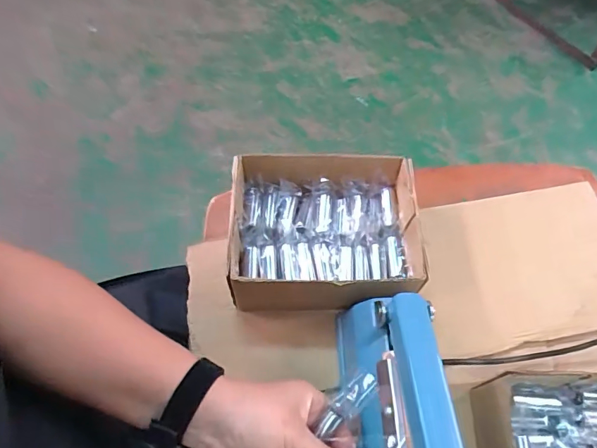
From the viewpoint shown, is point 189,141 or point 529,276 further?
point 189,141

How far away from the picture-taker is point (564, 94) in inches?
52.17

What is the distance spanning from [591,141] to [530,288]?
1.07 meters

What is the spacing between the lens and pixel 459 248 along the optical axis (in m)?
0.51

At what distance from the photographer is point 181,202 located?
116.4cm

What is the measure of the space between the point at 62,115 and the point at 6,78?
254 mm

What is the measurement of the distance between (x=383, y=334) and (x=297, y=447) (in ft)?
0.39

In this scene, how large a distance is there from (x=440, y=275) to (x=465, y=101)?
1.07m

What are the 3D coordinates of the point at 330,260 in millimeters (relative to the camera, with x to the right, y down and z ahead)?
(35, 39, 458)

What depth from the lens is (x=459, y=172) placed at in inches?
22.22

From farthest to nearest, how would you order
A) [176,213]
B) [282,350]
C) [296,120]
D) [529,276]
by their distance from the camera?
[296,120] → [176,213] → [529,276] → [282,350]

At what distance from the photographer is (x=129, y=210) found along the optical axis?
3.851 feet

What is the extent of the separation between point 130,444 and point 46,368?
0.427 ft

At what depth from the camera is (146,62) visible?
1418 millimetres

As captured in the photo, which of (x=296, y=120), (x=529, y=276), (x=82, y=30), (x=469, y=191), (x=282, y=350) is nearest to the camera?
(x=282, y=350)

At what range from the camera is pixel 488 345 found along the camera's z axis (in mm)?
455

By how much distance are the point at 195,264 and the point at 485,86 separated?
125.1 cm

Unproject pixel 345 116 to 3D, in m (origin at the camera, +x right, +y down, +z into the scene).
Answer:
(0.145, -0.329, 1.341)

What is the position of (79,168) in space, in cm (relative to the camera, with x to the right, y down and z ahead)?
(-58.4, -15.0, 121.7)

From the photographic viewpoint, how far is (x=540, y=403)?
0.38 metres

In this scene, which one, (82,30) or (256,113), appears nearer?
(256,113)

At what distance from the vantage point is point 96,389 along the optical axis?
1.041ft
